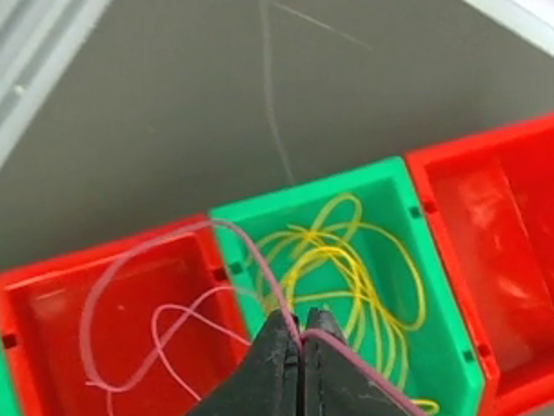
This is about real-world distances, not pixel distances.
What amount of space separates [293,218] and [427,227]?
0.260 ft

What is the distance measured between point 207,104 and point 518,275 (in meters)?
0.25

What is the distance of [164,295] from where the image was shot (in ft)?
1.46

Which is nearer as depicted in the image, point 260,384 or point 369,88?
point 260,384

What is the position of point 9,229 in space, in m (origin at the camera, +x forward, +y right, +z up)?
(0.448, -0.167, -0.014)

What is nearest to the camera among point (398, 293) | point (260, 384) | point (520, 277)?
point (260, 384)

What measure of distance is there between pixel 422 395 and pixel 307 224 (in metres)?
0.14

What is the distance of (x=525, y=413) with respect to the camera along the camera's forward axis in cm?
44.9

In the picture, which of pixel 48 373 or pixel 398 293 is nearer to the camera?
pixel 48 373

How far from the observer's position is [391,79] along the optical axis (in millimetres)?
523

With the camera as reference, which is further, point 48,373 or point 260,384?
point 48,373

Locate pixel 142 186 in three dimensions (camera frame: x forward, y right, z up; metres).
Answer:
(0.469, -0.088, 0.014)

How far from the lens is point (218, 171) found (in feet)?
1.58

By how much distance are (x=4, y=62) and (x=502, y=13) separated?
14.63 inches

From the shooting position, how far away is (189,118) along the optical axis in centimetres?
48.6

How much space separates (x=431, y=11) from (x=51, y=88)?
283 millimetres

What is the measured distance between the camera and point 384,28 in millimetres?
531

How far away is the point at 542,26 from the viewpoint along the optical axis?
0.56 m

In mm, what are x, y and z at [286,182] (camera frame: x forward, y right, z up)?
(489, 6, 17)

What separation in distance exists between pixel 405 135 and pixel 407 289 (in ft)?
0.42

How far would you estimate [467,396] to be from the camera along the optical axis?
404 millimetres

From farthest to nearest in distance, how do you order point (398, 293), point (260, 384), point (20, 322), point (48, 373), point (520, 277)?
point (520, 277), point (398, 293), point (48, 373), point (20, 322), point (260, 384)

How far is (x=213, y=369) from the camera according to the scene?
1.438 ft
